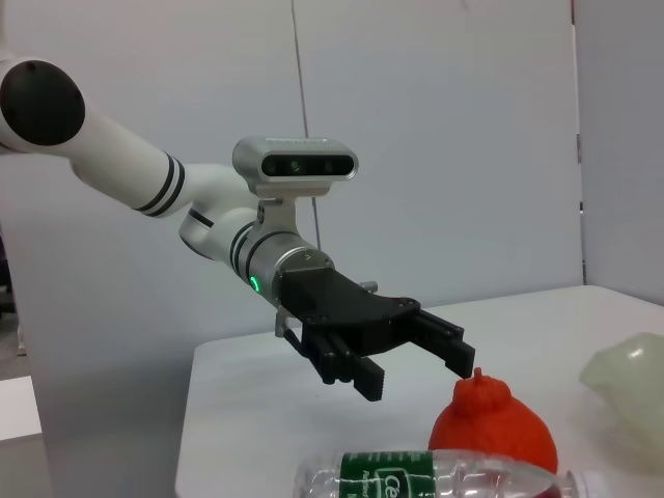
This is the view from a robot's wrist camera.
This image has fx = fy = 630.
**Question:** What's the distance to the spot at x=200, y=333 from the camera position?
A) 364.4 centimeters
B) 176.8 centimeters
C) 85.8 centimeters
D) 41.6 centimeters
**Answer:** C) 85.8 centimeters

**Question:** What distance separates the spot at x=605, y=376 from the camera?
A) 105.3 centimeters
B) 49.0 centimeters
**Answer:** B) 49.0 centimeters

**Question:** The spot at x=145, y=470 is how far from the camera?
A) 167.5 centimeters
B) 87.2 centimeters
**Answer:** B) 87.2 centimeters

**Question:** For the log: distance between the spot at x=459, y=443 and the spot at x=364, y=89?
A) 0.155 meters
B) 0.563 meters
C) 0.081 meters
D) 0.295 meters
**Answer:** B) 0.563 meters

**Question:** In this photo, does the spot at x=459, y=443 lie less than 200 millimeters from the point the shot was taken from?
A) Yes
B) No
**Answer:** B) No

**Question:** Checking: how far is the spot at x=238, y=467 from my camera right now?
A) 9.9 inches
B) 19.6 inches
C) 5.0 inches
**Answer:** B) 19.6 inches

